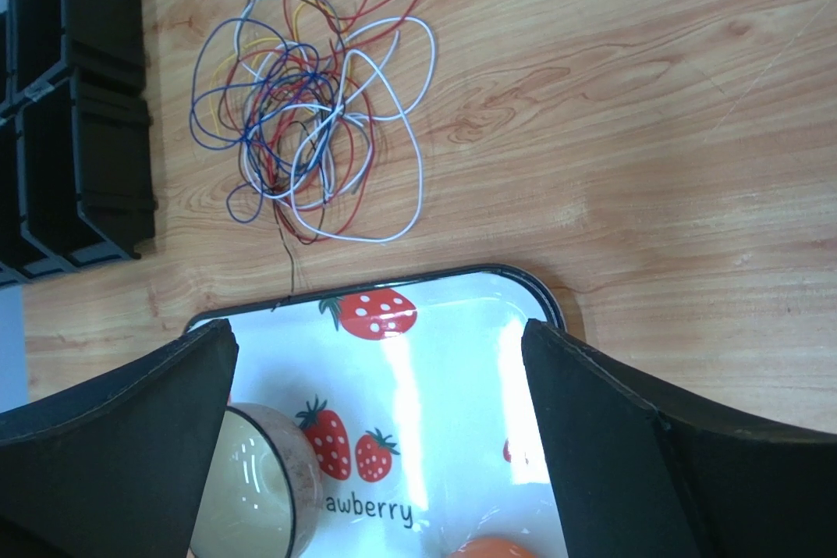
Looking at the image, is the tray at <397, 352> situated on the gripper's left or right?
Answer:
right
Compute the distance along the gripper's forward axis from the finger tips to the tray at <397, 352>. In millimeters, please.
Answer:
101 millimeters
